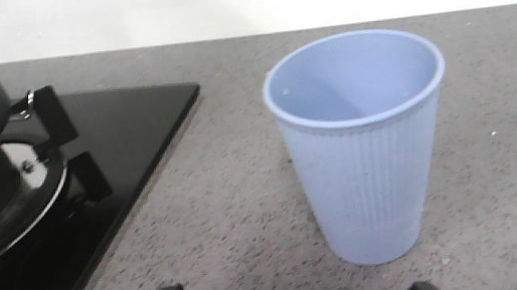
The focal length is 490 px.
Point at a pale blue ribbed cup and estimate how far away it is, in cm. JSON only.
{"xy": [352, 98], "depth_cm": 27.0}
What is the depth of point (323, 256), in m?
0.291
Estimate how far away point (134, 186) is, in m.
0.372
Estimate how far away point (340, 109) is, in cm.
27.2
